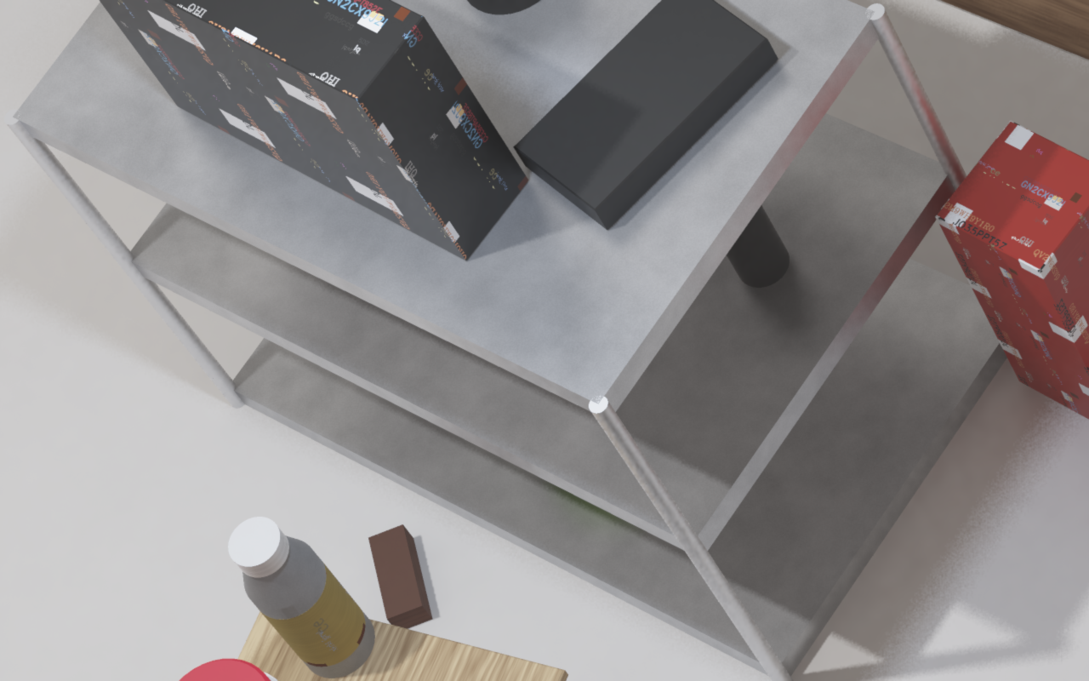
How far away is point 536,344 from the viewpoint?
2.35 m

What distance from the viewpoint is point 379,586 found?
2.69 meters

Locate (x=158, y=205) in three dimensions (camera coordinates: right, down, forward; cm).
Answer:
(-24.5, -8.6, 291.2)

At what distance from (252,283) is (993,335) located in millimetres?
426

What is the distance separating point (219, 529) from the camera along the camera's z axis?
276.8 cm

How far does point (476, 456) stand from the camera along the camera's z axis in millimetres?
2711

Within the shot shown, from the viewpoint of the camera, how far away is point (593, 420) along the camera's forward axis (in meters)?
2.51

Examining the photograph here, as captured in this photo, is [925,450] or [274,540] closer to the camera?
[274,540]

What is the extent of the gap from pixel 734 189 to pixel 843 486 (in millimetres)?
310

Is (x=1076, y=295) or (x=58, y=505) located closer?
(x=1076, y=295)

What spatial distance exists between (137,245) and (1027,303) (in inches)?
20.91

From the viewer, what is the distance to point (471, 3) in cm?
247.6

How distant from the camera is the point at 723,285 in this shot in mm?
2522

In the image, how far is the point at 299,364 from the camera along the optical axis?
9.149 ft

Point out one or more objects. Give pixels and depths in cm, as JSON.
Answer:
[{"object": "box", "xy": [338, 102], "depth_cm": 229.3}]

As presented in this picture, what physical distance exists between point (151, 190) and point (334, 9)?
24.3 cm

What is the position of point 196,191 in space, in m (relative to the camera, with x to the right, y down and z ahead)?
(-0.188, -0.080, 2.479)
